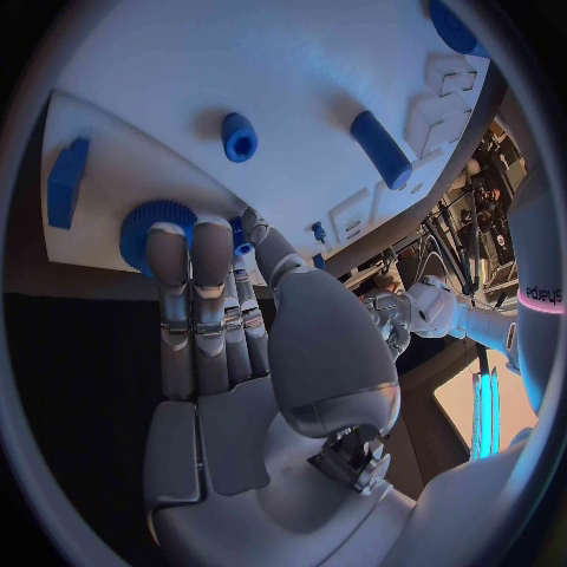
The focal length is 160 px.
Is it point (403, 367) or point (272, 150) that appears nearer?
point (272, 150)

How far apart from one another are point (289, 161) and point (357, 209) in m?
0.126

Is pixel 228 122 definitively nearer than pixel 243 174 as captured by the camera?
Yes

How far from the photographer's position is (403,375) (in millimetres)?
2366

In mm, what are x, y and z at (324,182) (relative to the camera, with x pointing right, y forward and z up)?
(38, 119, 67)

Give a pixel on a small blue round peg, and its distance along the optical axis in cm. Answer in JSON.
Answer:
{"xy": [241, 138], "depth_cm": 5.0}

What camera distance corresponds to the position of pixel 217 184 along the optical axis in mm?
87

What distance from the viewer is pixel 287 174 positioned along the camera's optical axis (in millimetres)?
94

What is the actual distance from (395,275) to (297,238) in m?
1.745

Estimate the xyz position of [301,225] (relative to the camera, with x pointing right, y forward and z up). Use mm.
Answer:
(26, 172, 52)

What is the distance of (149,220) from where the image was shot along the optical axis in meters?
0.071

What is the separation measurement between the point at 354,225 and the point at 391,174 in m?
0.161

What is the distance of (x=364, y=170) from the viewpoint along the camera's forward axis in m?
0.121

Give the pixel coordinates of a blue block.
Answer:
(66,182)

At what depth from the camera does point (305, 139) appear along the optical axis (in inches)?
2.90

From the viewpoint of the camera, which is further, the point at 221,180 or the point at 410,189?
the point at 410,189

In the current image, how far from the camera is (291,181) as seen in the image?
0.333 ft

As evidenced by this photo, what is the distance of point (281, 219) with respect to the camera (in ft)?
0.467

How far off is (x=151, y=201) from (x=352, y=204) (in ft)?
0.605

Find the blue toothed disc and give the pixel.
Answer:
[148, 226]
